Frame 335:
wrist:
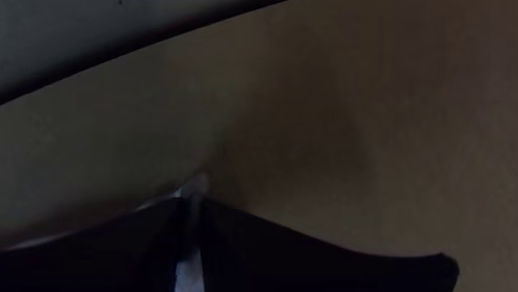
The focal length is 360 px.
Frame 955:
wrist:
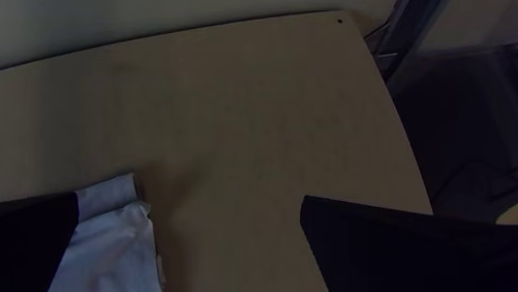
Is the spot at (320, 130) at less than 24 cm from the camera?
no

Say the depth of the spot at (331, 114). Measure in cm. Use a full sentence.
The spot at (331, 114) appears at a camera distance of 40.1 cm.

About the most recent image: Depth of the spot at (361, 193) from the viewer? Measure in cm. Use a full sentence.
Seen from the camera, the spot at (361, 193) lies at a depth of 37.0 cm.

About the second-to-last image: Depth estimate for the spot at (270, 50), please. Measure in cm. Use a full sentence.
Seen from the camera, the spot at (270, 50) lies at a depth of 12.8 cm.

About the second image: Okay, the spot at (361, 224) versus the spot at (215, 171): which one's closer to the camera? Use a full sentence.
Checking the spot at (361, 224) against the spot at (215, 171), the one with less depth is the spot at (361, 224).

